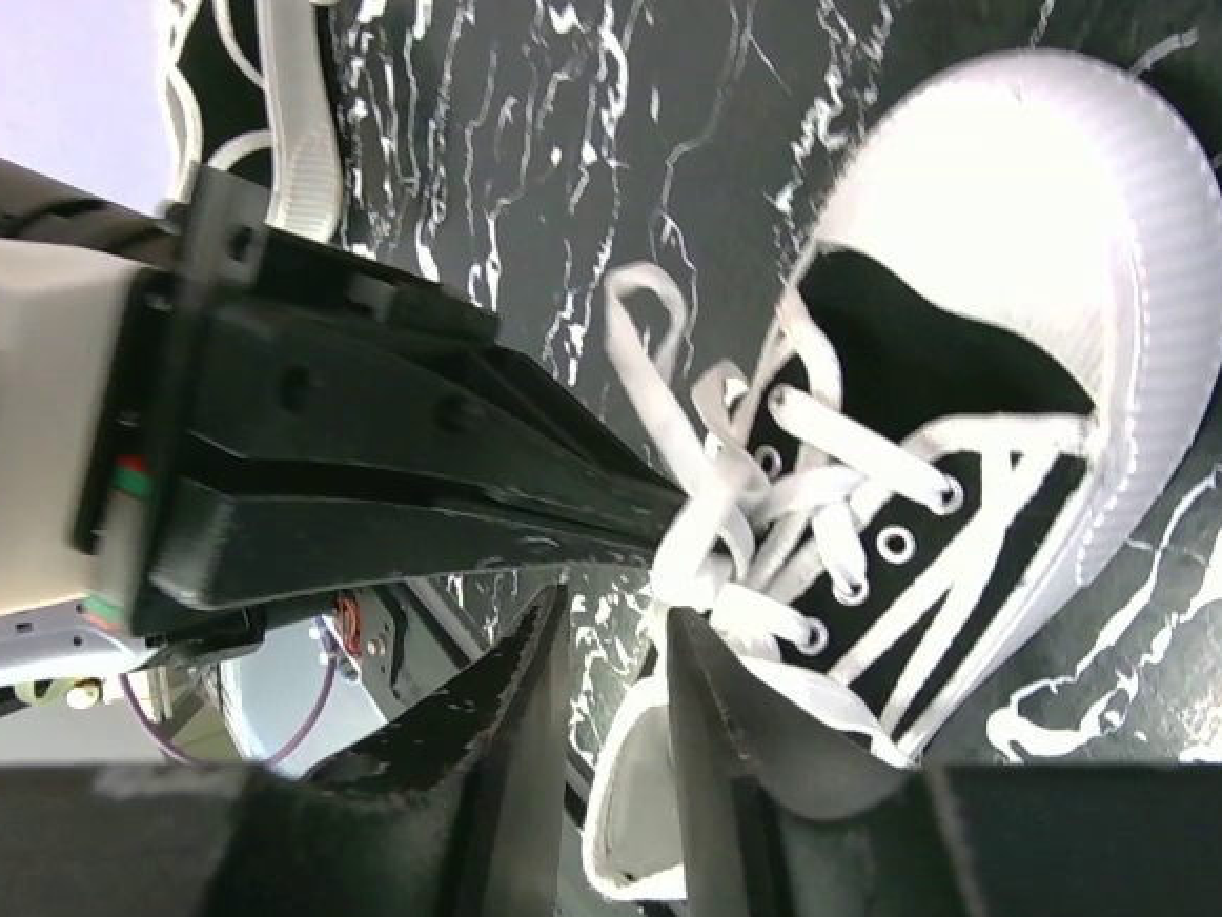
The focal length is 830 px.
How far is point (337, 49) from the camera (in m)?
0.447
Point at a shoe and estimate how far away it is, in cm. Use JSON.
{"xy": [240, 62], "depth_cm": 42.6}
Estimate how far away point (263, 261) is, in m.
0.156
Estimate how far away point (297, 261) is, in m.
0.164
